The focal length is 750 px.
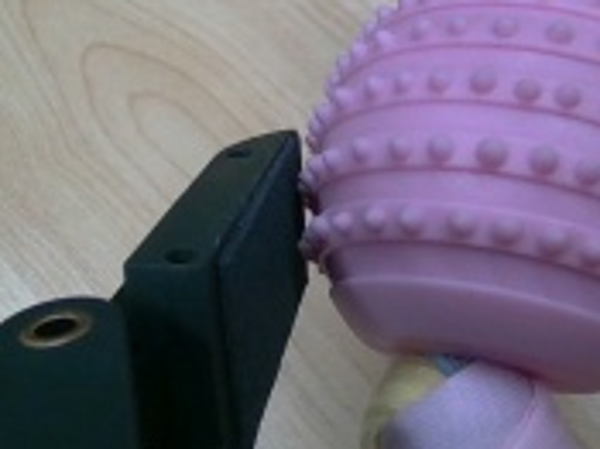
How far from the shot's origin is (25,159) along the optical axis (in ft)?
0.65

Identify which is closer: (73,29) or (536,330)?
(536,330)

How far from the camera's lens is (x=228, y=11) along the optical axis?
20.1 centimetres

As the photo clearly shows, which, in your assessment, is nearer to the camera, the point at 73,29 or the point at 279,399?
the point at 279,399

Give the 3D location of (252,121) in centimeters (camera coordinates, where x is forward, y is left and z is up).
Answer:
(18.6, 1.1, 2.5)

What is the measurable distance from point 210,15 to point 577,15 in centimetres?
14.7

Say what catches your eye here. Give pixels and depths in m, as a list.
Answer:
- pink studded ball toy [522, 200]: 0.065 m

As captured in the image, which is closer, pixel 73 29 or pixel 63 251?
pixel 63 251

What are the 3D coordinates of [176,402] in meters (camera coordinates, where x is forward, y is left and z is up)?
(0.075, 0.011, -0.016)

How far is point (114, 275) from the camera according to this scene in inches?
7.05

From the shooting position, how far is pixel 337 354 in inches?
6.29

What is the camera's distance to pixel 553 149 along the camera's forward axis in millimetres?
64

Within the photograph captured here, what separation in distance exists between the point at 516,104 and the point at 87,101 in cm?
15.2

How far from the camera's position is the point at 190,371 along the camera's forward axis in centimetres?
7.3

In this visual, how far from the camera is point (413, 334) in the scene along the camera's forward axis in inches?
2.81

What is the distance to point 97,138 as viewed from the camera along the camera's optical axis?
0.20 metres

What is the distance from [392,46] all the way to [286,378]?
0.320 ft
